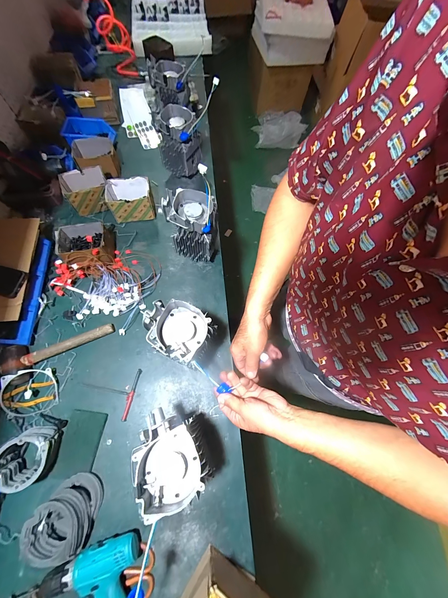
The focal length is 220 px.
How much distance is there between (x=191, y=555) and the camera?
49.1 cm

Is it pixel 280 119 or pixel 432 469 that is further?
pixel 280 119

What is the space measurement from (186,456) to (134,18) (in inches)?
80.83

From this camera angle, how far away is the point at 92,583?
16.99 inches

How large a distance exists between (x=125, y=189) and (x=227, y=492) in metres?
0.969

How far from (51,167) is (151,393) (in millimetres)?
809

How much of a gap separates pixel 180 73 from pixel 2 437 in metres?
1.292

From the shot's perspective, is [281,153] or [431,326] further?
[281,153]

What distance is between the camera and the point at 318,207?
0.987 ft

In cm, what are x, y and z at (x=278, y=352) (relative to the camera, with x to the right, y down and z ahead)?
(11.6, 11.3, 46.9)

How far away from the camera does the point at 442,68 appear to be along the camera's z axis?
0.487ft

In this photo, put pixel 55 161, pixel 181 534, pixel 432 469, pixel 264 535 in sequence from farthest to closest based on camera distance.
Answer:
pixel 264 535
pixel 55 161
pixel 181 534
pixel 432 469

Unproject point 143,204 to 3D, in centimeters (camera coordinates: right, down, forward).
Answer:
(-27.2, -32.1, 75.4)

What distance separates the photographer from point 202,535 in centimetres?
50.6

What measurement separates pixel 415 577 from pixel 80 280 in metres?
1.974

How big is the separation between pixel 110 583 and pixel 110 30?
6.260 feet

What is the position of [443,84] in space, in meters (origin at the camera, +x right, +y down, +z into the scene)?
(0.149, -0.145, 0.151)

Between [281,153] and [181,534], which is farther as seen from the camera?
[281,153]

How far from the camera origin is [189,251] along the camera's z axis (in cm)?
70.4

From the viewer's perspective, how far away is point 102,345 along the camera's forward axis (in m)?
0.646

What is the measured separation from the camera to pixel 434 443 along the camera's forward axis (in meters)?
0.217

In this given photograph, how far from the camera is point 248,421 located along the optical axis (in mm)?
395

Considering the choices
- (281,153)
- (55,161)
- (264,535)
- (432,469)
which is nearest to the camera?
(432,469)
